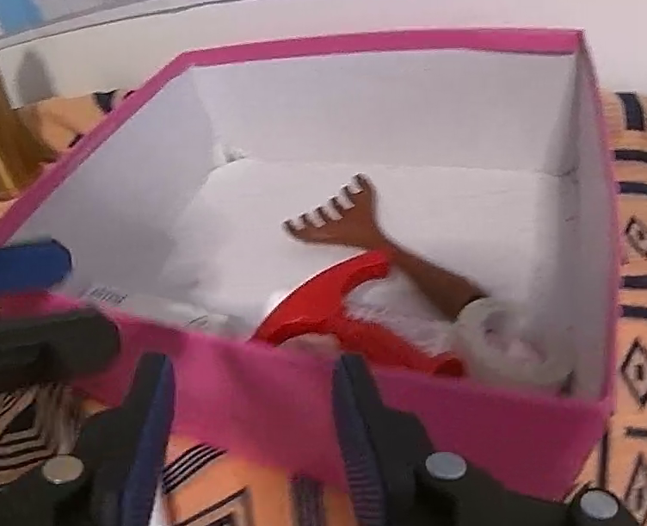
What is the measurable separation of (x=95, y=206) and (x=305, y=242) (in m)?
0.140

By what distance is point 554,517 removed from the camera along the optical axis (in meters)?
0.072

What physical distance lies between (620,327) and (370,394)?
214 mm

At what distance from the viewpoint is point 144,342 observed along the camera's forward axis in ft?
0.609

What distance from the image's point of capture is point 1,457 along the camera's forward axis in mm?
258

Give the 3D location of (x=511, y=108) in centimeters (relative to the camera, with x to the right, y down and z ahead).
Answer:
(12.4, -9.7, 31.8)

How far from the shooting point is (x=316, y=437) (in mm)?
190

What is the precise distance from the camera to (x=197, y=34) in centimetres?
44.3

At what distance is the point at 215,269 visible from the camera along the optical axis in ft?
1.136

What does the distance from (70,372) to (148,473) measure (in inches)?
2.11

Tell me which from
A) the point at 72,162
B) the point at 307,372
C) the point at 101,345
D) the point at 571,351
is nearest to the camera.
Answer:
the point at 101,345

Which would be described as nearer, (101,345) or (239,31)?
(101,345)

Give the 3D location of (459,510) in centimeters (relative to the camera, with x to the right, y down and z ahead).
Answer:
(2.1, 3.7, 7.1)

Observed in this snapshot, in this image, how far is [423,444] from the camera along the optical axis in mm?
89

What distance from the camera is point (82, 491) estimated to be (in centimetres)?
6.9

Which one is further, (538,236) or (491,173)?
(491,173)

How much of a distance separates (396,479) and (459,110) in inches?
11.75

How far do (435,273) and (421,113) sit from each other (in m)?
0.122

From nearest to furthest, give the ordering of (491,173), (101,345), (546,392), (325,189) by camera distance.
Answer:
(101,345), (546,392), (491,173), (325,189)

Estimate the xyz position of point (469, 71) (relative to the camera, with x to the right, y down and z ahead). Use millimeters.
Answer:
(95, -118, 311)

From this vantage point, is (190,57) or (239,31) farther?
(239,31)

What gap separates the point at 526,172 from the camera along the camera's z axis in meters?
0.346

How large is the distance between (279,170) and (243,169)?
33 mm
